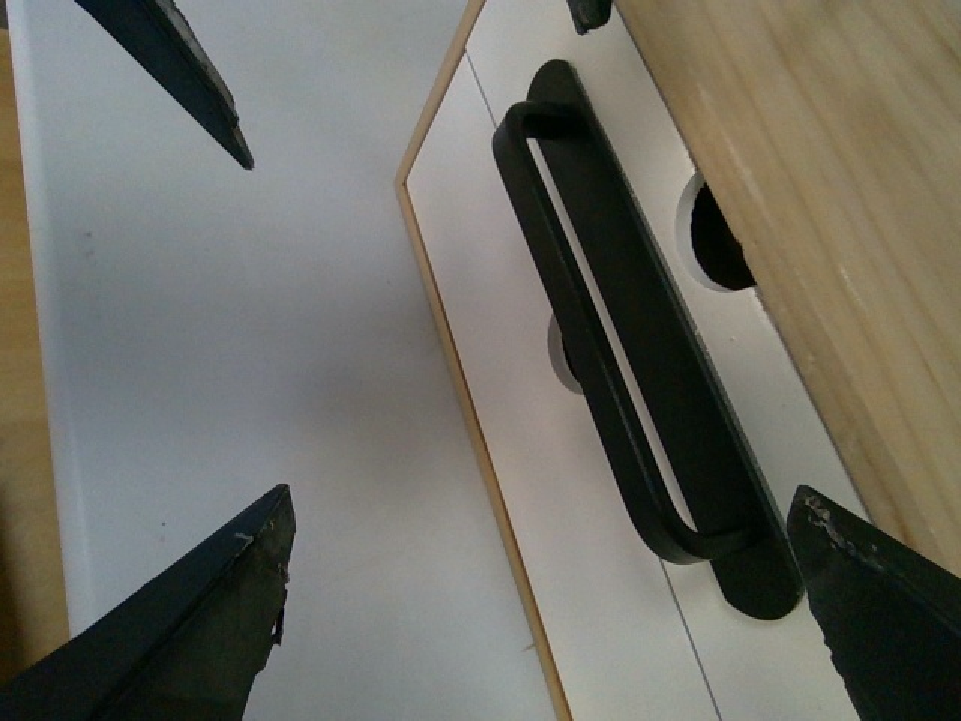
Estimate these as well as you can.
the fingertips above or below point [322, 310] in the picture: below
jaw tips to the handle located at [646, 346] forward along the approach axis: 4.1 inches
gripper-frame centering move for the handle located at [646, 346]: 1.9 inches right, then 1.0 inches down
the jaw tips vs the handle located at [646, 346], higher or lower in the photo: lower
